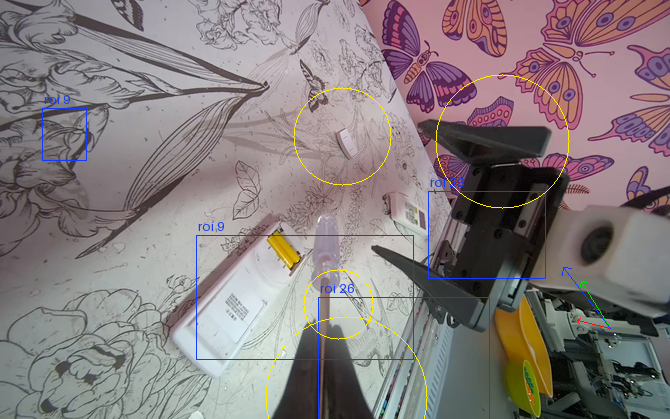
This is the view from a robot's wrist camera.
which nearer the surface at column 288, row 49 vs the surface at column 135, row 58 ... The surface at column 135, row 58
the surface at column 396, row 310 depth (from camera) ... 0.402 m
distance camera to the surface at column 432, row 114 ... 0.691 m
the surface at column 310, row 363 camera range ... 0.072 m
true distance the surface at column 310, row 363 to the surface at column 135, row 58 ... 0.296 m
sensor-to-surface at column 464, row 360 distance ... 0.510 m
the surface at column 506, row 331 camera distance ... 0.657 m
